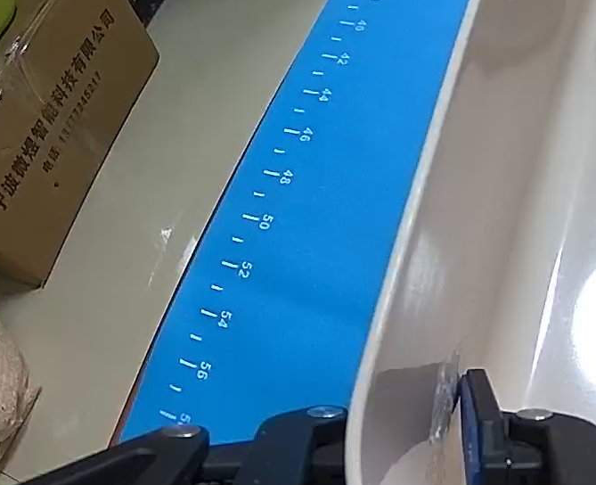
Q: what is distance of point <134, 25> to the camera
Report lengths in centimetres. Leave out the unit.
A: 86.4
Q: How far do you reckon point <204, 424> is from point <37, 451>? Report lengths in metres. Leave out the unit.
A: 0.624
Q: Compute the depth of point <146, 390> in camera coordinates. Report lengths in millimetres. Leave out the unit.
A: 224
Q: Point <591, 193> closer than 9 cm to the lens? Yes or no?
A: No
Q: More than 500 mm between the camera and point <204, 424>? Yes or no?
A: No
